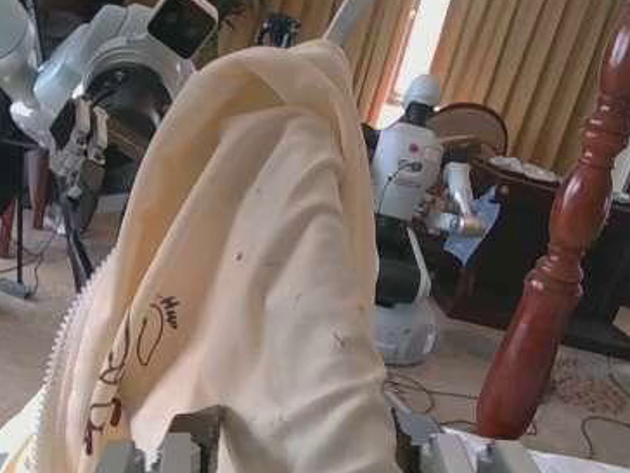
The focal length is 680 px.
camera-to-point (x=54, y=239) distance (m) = 3.0
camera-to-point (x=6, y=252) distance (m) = 2.7
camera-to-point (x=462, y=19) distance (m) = 5.0
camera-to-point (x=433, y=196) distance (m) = 3.0
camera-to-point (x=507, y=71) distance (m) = 5.1
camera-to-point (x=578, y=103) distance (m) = 5.2
